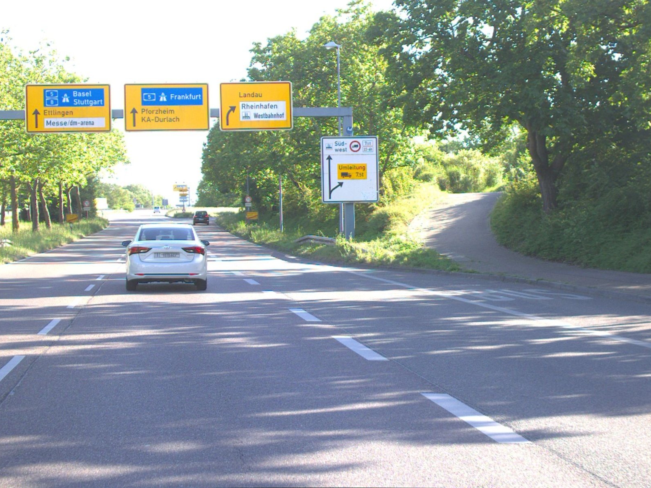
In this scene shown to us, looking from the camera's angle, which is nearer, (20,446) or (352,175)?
(20,446)

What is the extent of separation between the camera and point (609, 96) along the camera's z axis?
3851 centimetres

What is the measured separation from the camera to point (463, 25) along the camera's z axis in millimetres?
39261

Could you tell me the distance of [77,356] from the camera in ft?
49.0

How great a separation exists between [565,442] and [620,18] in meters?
30.1

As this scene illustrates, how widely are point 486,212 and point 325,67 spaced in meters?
13.7

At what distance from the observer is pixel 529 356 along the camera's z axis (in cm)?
1557

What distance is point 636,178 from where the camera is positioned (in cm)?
3955

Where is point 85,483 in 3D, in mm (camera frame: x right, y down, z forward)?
(-1371, 1357, 7953)

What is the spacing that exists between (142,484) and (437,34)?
33.1 m

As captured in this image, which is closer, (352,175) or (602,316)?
(602,316)

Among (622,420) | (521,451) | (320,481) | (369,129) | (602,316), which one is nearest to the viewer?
(320,481)

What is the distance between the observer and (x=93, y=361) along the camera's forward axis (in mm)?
14662

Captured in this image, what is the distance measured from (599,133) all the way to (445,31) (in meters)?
5.56

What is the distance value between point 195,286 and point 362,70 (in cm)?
3470

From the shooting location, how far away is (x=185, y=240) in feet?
96.1

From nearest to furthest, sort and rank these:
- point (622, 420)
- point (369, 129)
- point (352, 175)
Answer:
point (622, 420) → point (352, 175) → point (369, 129)

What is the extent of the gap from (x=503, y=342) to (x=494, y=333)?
55.5 inches

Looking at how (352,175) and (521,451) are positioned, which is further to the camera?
(352,175)

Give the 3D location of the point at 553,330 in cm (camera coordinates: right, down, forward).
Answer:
(314, 117, 1920)

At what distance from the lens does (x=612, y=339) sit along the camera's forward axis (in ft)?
58.1

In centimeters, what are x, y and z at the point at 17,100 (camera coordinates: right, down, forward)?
(-1485, -686, 6702)

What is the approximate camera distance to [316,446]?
30.5ft
